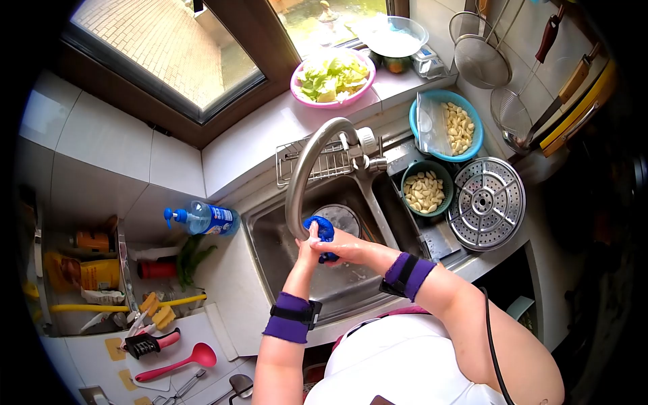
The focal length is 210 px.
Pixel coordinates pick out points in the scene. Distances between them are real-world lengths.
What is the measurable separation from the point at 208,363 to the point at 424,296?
65.7cm

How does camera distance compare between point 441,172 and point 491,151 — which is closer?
point 491,151

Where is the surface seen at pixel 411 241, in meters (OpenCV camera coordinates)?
(0.301, 0.131, 0.729)

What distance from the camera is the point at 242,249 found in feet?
2.104

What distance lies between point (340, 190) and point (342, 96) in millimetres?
427

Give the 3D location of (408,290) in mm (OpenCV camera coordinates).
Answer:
(148, 159, 349)

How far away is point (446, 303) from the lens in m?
0.292

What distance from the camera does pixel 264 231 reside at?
707 mm

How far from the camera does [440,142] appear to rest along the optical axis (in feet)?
1.608

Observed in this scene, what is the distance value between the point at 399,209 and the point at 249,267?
0.587 meters

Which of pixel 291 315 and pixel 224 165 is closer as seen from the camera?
pixel 291 315

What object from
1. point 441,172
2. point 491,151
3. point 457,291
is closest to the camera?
point 457,291

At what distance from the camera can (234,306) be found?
621 mm

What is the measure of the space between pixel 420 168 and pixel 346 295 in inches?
20.11

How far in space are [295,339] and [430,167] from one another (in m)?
0.598

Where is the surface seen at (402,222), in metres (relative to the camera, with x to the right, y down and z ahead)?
(0.276, 0.063, 0.761)

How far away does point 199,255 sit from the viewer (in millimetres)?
672

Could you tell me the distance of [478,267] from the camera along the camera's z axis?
457 mm

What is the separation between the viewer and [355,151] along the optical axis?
0.423 metres

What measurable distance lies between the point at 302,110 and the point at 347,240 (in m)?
0.393

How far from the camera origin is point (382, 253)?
39.5 centimetres

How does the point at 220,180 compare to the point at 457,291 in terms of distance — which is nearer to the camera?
the point at 457,291

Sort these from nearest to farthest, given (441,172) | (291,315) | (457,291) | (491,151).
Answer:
(457,291), (291,315), (491,151), (441,172)
